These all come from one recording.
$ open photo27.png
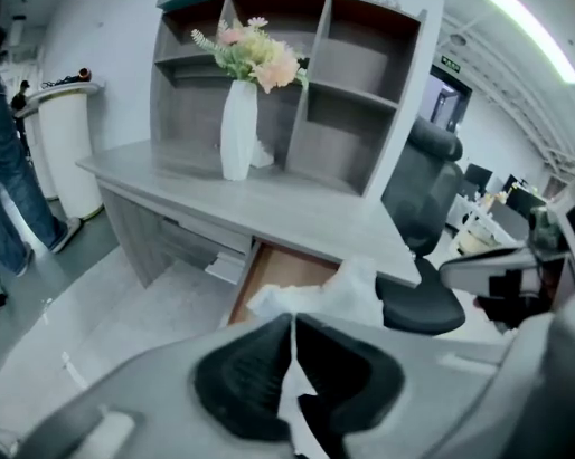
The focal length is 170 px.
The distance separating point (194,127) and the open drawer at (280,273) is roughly 77 centimetres.
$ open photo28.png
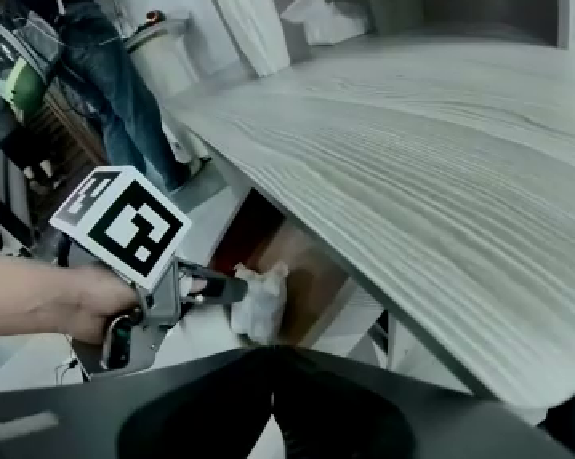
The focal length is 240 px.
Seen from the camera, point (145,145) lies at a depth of 112 centimetres.
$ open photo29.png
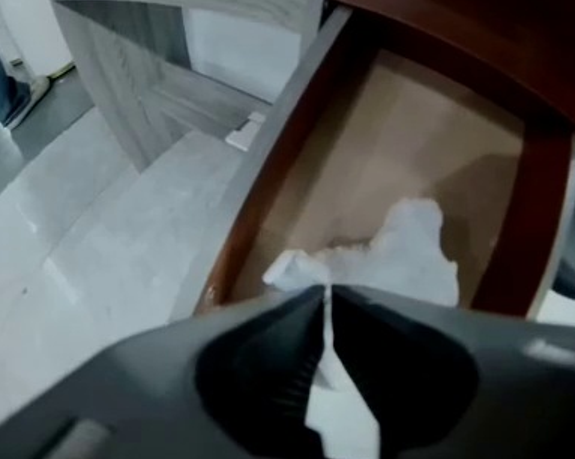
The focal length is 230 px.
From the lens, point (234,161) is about 87 centimetres away.
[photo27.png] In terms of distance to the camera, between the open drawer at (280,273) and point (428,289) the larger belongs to point (428,289).
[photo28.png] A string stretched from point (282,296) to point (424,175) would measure 22 centimetres.
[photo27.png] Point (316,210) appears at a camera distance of 37 centimetres.
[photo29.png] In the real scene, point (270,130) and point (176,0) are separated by 18 centimetres, point to point.
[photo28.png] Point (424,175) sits 8 centimetres from the camera.
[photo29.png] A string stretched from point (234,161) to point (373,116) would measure 80 centimetres.
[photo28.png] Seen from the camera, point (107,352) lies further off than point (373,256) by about 9 centimetres.
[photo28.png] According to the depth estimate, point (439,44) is 20 centimetres from the camera.
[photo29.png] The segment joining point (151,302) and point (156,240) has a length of 20 centimetres.
